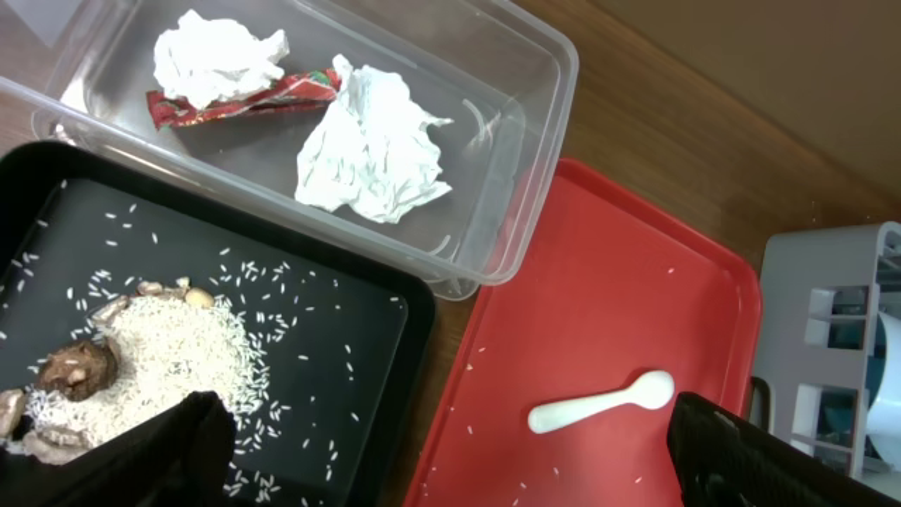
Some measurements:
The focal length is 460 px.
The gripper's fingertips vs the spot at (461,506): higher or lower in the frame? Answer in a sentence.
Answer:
The gripper's fingertips are higher in the frame.
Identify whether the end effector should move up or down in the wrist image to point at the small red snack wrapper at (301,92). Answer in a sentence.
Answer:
Going by the hand-eye camera, the hand must shift toward the small red snack wrapper up.
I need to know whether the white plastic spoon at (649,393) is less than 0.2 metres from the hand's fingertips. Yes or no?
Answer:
No
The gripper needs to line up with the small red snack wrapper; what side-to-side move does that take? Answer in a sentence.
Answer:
The lateral shift required before the jaws line up with the small red snack wrapper is 0.106 metres left.
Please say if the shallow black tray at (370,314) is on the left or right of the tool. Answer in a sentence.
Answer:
Aligning the TCP with the shallow black tray requires a shift to the left.
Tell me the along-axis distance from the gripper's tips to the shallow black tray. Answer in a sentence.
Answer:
The fingertips would come level with the shallow black tray after a forward move of 0.220 metres.
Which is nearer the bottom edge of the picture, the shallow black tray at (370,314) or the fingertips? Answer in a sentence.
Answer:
The fingertips are closer to the bottom edge than the shallow black tray at (370,314).
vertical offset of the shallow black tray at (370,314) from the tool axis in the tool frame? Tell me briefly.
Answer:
The gripper should go 0.121 metres down.
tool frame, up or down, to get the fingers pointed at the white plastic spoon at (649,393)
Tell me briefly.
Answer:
You'd move down.
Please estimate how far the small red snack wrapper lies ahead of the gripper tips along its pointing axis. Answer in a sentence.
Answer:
Counting only the direction the gripper points, the small red snack wrapper is ahead of the jaw tips by 0.271 metres.
